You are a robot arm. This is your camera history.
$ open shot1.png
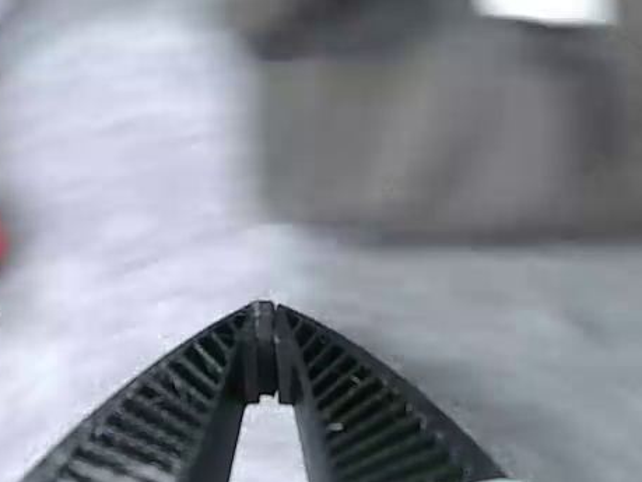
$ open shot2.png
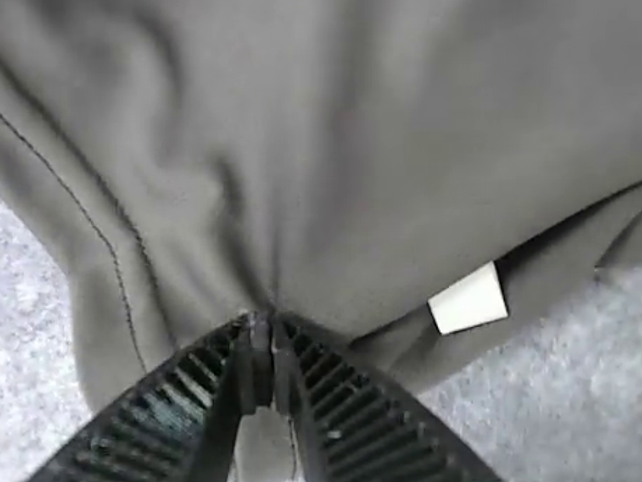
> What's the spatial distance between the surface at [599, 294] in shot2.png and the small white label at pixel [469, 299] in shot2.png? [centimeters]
About 3.2 centimeters.
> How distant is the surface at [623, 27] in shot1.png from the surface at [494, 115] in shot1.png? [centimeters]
About 3.1 centimeters.
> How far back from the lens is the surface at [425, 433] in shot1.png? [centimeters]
About 9.2 centimeters.
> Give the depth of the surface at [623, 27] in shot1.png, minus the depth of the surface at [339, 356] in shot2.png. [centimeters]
2.0 centimeters.
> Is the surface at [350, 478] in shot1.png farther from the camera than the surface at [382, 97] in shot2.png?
No.
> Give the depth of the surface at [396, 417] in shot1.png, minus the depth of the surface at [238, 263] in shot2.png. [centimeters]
-4.3 centimeters.
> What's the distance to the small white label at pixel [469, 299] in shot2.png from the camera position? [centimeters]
About 13.5 centimeters.
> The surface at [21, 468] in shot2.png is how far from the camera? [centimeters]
About 16.2 centimeters.
